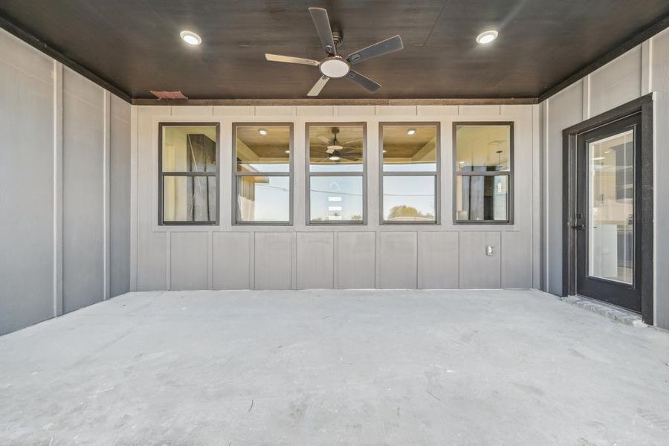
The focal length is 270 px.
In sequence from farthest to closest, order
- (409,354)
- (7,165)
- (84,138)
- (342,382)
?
(84,138) > (7,165) > (409,354) > (342,382)

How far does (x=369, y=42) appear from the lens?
2.97 m

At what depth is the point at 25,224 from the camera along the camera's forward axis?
112 inches

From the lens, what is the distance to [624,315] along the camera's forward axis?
2.99m

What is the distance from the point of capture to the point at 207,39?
292 centimetres

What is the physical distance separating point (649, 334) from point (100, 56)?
260 inches

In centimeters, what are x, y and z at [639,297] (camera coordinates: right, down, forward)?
(339, 83, 301)

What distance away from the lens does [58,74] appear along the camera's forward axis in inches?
125

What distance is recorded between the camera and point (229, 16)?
2.59 m

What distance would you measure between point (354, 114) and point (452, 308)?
3220 mm

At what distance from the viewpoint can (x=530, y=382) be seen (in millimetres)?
1855

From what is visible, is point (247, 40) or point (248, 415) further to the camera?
point (247, 40)

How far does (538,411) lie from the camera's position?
1.58 meters

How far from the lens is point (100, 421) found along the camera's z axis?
1512 millimetres

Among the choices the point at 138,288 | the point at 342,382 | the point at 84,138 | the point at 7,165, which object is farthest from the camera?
the point at 138,288

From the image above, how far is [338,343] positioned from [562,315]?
2688mm

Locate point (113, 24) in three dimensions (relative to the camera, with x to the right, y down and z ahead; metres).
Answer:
(-2.21, -1.99, 2.71)

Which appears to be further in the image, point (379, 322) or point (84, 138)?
point (84, 138)

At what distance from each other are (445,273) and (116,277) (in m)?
5.04

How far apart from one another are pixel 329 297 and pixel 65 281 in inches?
129

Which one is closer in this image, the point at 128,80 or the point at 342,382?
the point at 342,382

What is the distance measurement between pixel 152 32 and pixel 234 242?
2789 millimetres

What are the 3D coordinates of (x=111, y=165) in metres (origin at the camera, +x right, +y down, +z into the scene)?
(-3.26, -0.84, 3.96)
